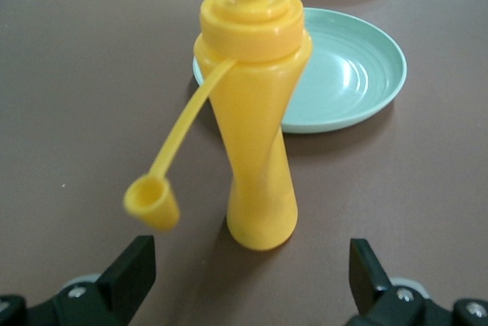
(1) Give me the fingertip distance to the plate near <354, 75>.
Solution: ~21.4 cm
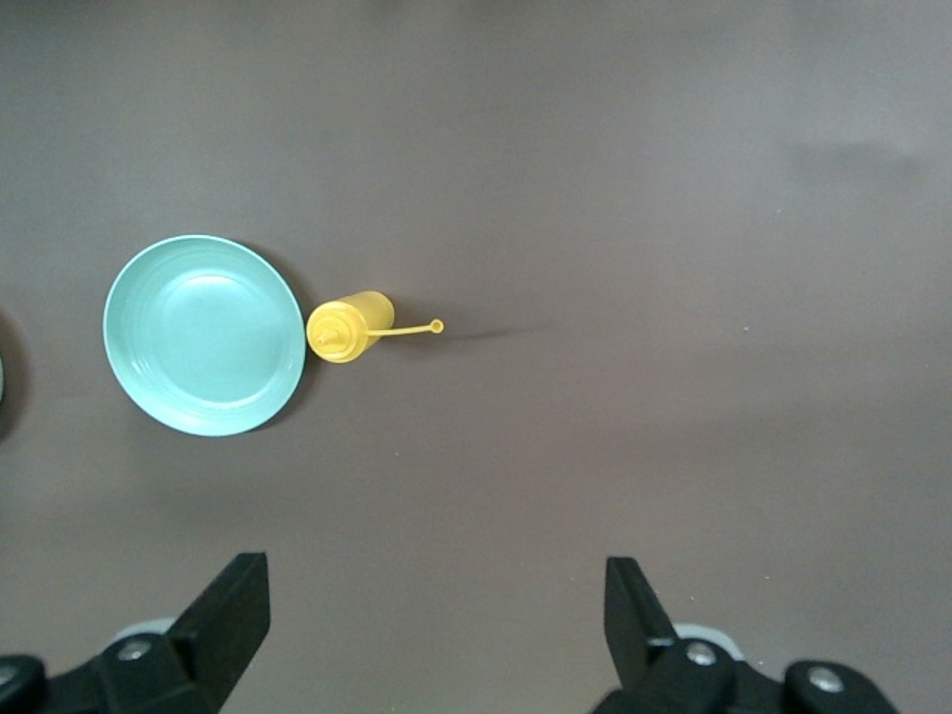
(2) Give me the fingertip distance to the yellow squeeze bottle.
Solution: ~29.3 cm
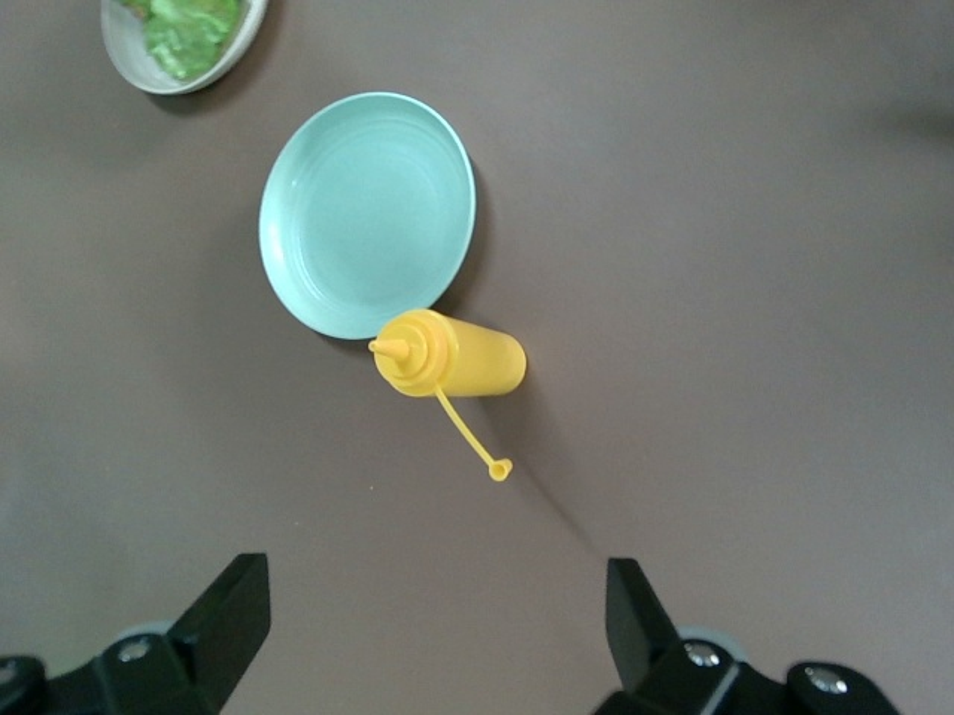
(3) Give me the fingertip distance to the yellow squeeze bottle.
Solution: ~14.6 cm
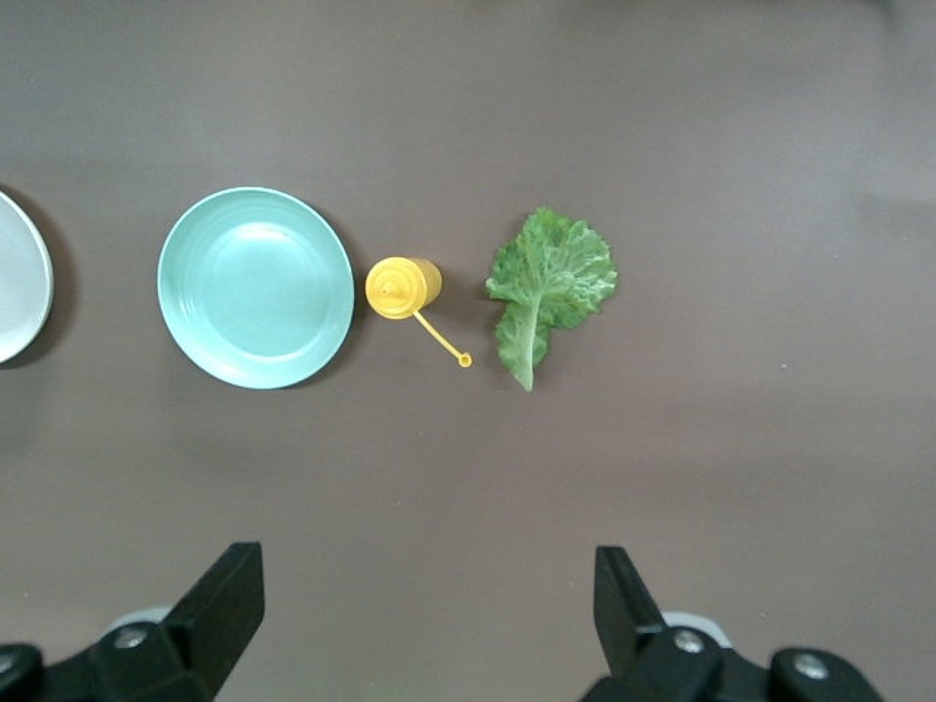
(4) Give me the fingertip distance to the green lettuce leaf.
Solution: ~41.7 cm
